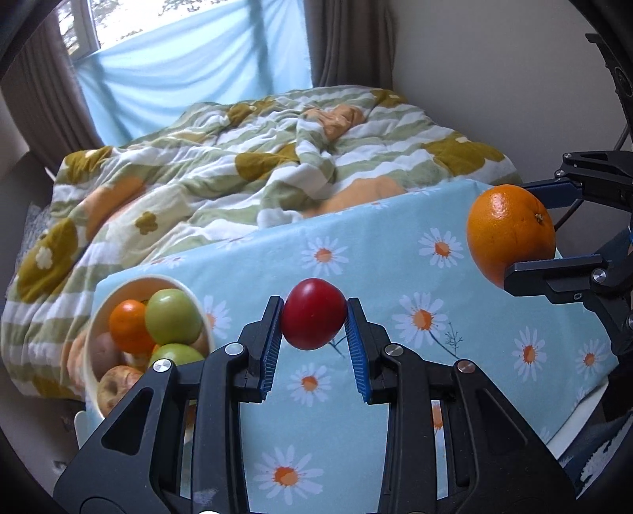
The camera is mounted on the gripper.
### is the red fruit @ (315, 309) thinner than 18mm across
no

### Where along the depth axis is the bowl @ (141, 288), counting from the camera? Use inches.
9.4in

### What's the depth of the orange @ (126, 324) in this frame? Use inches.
7.3in

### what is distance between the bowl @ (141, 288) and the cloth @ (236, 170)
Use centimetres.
48.3cm

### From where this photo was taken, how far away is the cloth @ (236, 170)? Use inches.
25.4in

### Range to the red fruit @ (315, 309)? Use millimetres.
104mm

